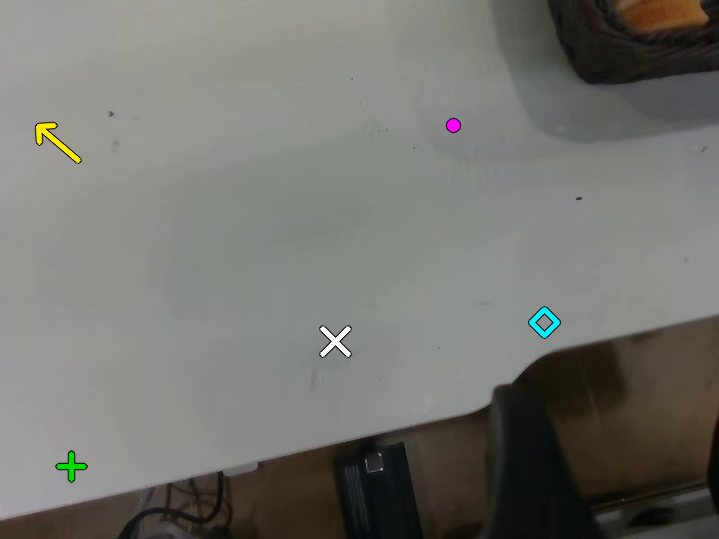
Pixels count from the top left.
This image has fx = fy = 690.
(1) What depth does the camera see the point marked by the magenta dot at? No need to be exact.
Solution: around 44 centimetres
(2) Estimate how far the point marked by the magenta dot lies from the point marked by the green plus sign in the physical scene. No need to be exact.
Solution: around 31 centimetres
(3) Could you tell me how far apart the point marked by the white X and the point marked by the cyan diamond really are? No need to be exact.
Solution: around 13 centimetres
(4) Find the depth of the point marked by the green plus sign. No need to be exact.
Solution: around 39 centimetres
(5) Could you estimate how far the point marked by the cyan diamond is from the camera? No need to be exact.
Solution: around 42 centimetres
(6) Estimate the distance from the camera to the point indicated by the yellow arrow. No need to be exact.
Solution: around 44 centimetres
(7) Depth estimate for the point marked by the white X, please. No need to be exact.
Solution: around 41 centimetres
